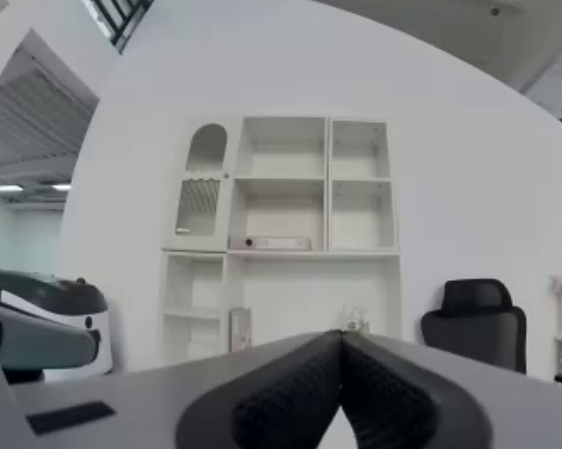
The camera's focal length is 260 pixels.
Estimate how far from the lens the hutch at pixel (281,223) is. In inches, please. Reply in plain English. Along the camera's viewing axis, the hutch at pixel (281,223) is 51.7 in out.
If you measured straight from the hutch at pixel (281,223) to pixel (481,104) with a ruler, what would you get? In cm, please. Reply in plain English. Between the hutch at pixel (281,223) and pixel (481,104), the distance is 157.7 cm.
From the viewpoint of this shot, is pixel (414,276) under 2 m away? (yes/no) Yes.
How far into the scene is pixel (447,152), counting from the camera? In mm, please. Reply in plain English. The camera is separated from pixel (447,152) by 1260 mm.
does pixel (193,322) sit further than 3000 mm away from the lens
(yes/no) No.
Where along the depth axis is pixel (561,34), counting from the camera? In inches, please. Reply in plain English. The distance from the camera to pixel (561,34) is 78.0 in.
